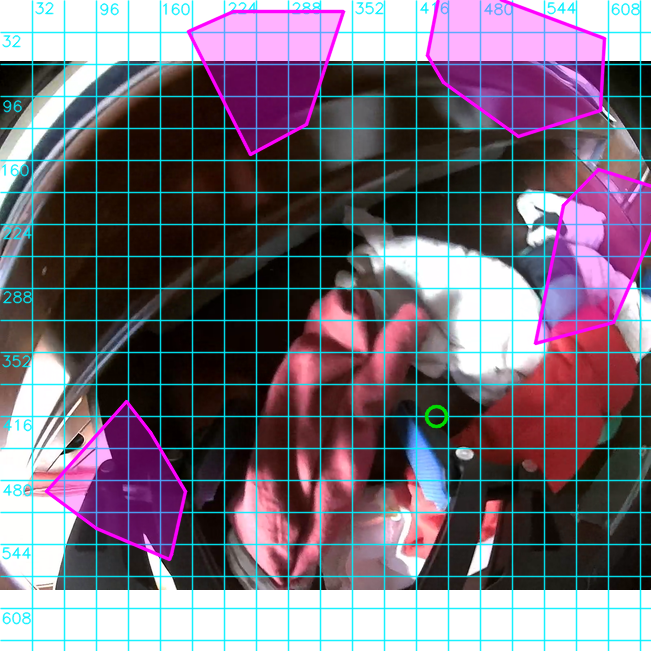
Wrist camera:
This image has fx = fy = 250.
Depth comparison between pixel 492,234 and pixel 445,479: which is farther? The farther one is pixel 492,234.
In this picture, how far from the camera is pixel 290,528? 0.076 metres.
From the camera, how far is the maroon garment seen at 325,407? The depth is 0.098 metres.
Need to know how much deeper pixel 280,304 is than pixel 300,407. 0.075 metres farther.
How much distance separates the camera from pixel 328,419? I'd say 0.097 metres.
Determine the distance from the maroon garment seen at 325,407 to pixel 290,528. They're about 0.053 metres apart.
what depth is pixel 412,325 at Roughly 0.099 metres from the viewpoint.
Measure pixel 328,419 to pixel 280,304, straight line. It's about 0.098 metres.
